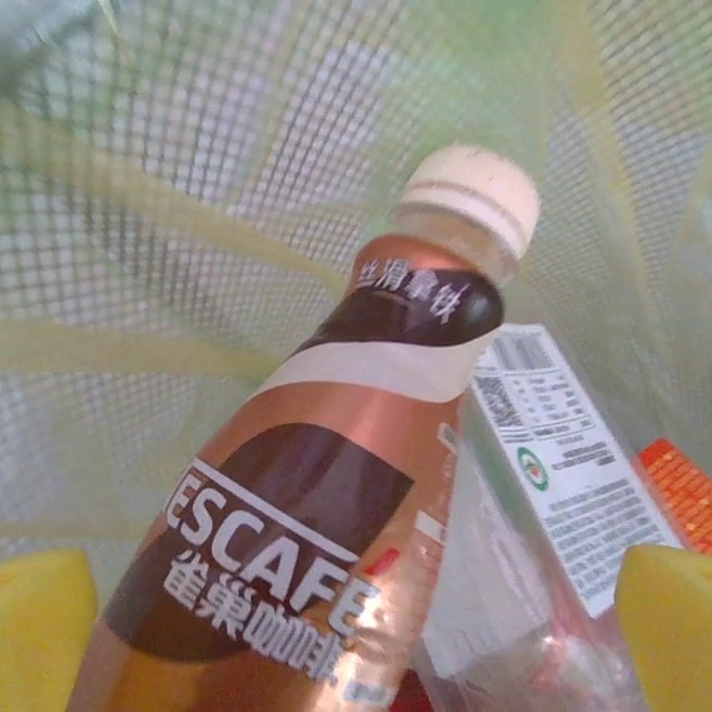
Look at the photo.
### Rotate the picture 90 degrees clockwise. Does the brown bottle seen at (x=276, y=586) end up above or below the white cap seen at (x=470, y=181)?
above

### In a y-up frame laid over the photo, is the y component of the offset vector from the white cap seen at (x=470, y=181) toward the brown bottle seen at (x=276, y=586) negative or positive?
negative

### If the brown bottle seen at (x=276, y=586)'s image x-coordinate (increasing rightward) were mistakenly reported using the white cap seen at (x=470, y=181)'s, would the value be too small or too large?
too large

